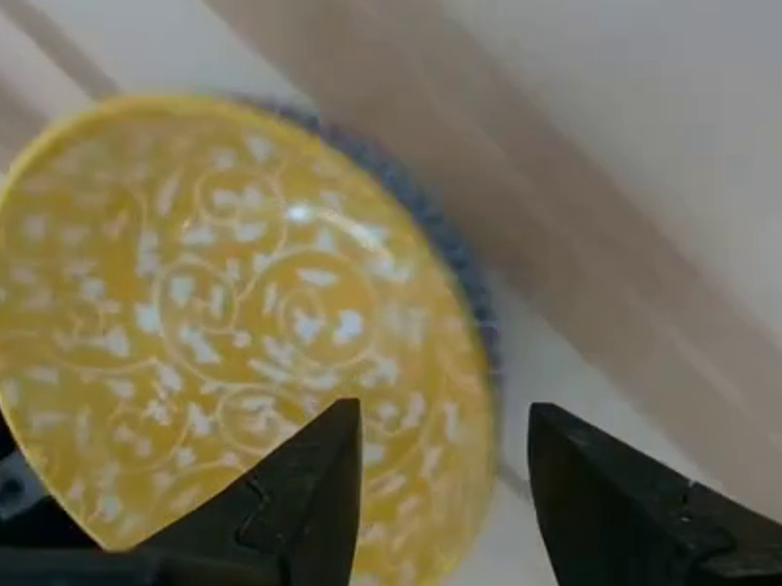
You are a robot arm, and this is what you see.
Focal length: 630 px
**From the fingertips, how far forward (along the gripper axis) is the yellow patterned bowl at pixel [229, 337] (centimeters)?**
8.4 centimeters.

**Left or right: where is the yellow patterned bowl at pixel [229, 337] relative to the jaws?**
Left.

